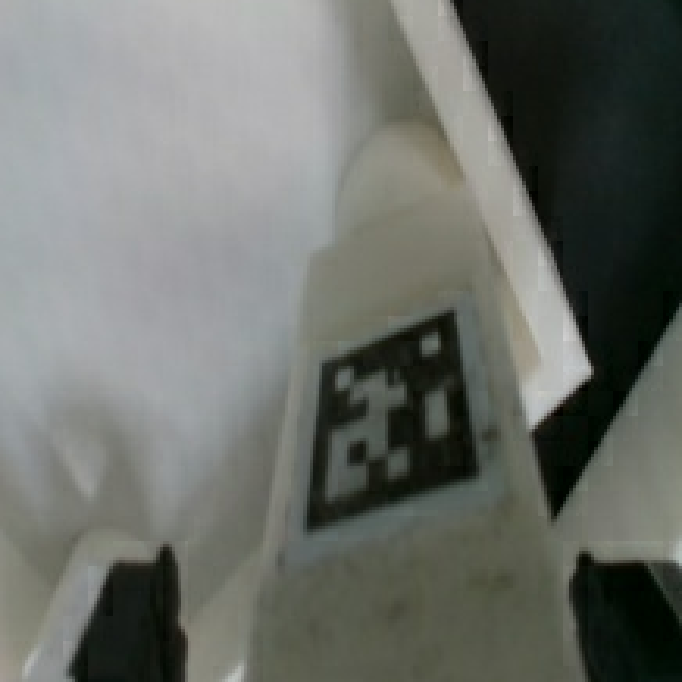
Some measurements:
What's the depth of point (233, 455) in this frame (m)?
0.15

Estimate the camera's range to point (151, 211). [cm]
12

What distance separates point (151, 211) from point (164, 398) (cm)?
3

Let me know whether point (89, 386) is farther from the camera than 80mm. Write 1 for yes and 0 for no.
1

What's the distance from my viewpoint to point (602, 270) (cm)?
12

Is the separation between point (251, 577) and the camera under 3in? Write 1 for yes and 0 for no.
0

